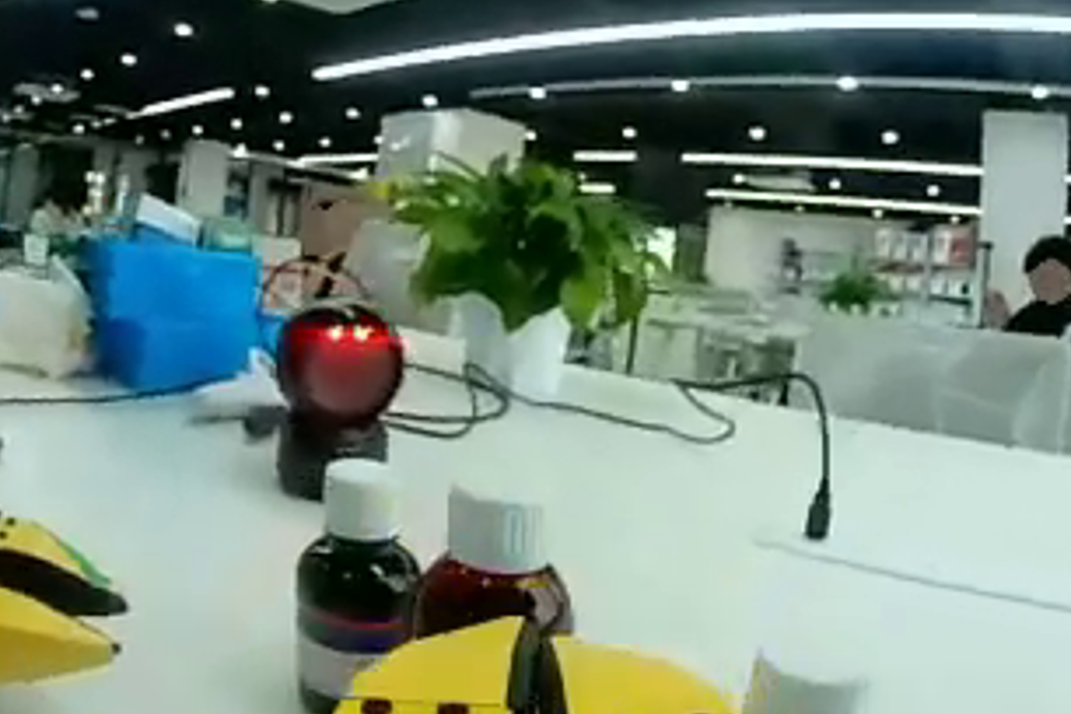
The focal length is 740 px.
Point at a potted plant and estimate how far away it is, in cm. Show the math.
Pixel: (533, 253)
Opposite edges: (444, 170), (586, 325)
Size in the image = √((586 - 444)² + (325 - 170)²) = 210 px
Physical size ≈ 27.6 cm
Distance from the camera = focal length · physical size / size in the image = 740 · 27.6 / 210 = 97.3 cm
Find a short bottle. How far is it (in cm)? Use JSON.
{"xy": [355, 575], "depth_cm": 23.3}
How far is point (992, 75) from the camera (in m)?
4.246
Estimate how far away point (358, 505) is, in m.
0.235
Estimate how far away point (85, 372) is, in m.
0.669
